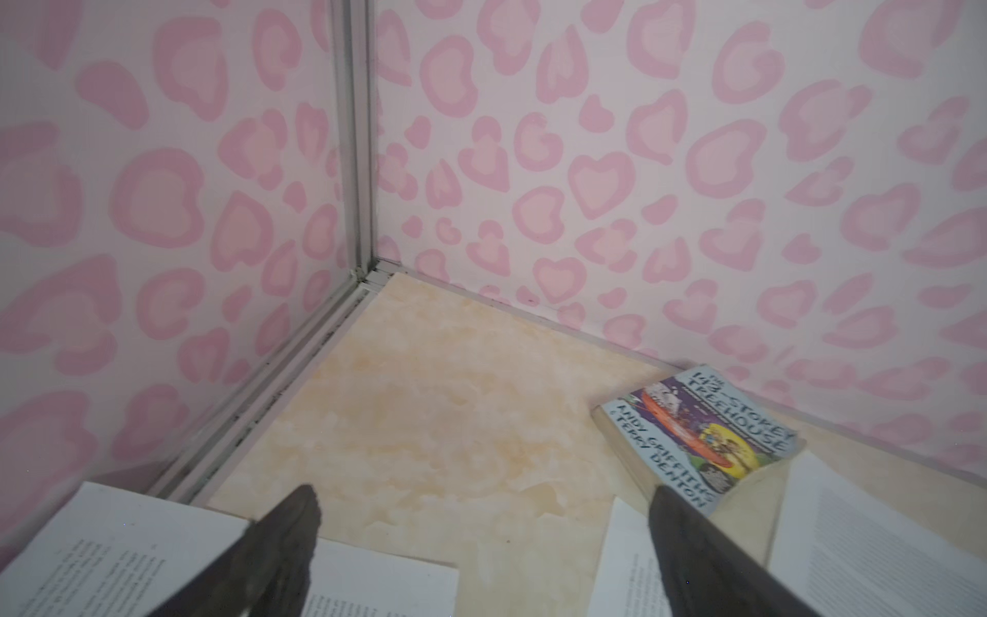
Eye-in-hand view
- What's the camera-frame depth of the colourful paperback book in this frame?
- 365 mm
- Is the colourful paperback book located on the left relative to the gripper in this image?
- no
